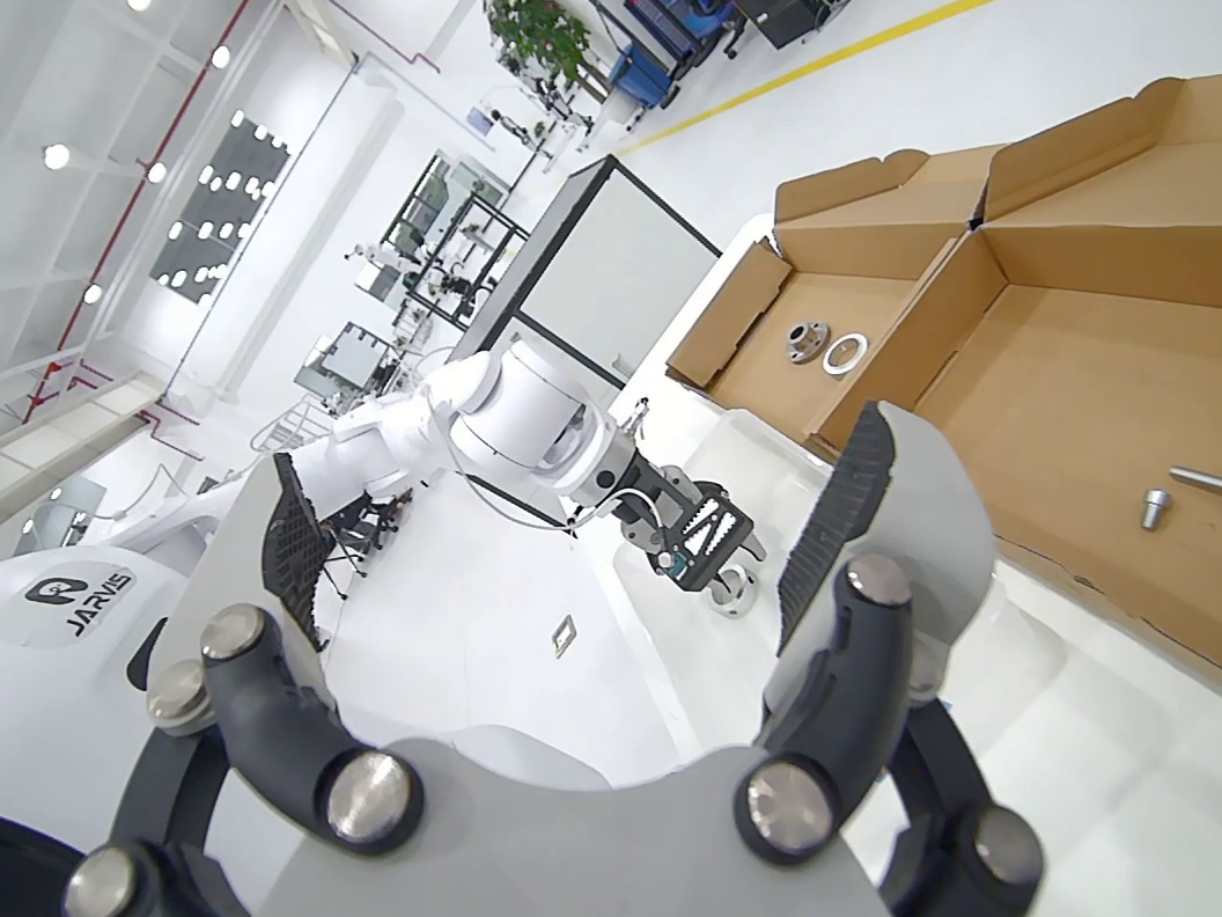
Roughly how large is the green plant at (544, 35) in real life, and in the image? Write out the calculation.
Physical size ≈ 101.9 cm
Edges: (484, 1), (584, 59)
Size in the image = sqrt((584 - 484)^2 + (59 - 1)^2) = 116 px
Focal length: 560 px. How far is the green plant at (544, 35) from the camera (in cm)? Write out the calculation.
Distance from the camera = focal length * physical size / size in the image = 560 * 101.9 / 116 = 491.9 cm
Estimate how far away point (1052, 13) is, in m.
1.628
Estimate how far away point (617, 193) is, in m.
1.140
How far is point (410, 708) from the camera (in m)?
2.957
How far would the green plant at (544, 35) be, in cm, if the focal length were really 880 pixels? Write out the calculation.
Distance from the camera = focal length * physical size / size in the image = 880 * 101.9 / 116 = 773.0 cm
